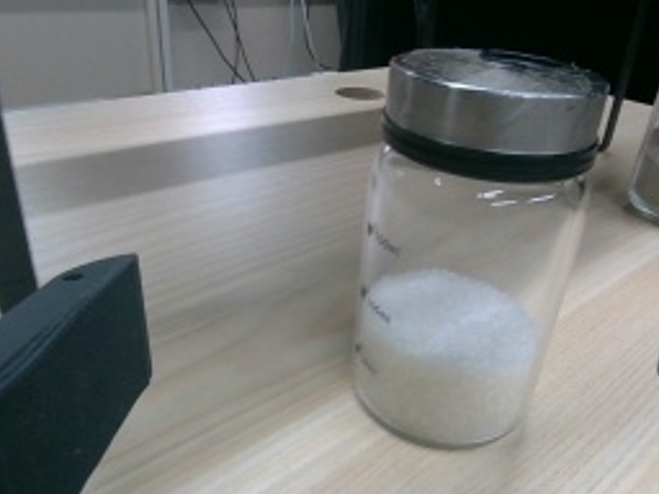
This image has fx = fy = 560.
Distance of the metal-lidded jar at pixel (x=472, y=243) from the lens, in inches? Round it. 7
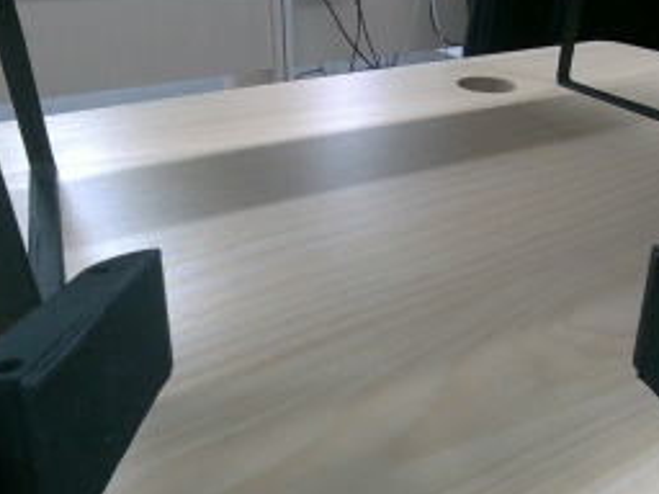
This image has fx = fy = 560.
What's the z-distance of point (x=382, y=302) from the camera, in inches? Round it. 10
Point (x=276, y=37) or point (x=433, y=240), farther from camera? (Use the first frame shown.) point (x=276, y=37)
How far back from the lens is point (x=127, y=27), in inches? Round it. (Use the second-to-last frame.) 53
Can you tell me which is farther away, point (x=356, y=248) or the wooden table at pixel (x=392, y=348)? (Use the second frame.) point (x=356, y=248)
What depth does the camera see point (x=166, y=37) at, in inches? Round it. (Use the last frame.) 50
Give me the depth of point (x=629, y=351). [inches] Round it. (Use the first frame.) 11
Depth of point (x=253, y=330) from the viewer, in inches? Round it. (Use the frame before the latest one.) 11
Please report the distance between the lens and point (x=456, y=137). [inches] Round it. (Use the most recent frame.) 16
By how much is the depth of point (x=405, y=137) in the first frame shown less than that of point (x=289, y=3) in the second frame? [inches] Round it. 46
